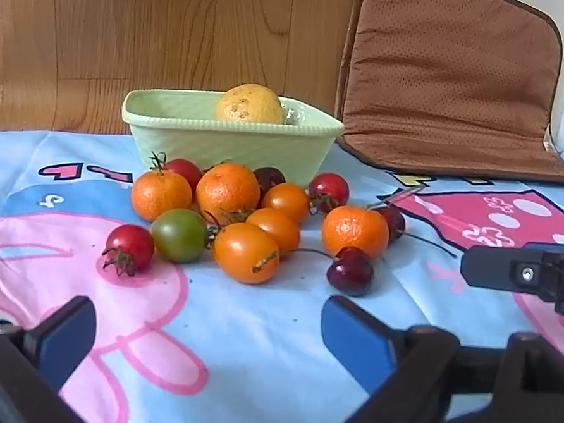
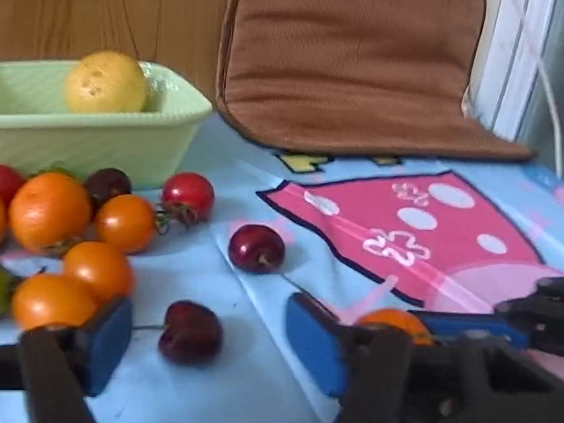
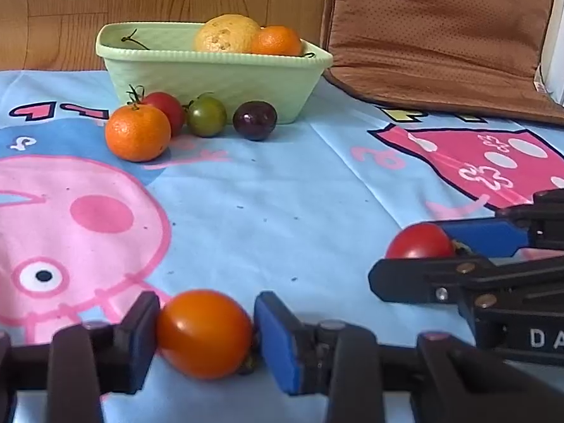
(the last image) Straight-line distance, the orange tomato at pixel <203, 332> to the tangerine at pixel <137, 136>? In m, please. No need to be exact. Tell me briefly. Roughly 0.15 metres in a straight line.
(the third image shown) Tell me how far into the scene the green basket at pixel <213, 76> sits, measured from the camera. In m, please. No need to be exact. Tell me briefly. Estimated at 0.31 metres.
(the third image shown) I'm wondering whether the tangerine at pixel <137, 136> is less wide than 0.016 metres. No
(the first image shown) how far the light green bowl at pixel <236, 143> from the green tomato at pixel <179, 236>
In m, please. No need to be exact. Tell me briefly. Estimated: 0.11 metres.
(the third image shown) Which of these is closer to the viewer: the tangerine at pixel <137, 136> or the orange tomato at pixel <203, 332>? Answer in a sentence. I'd say the orange tomato.
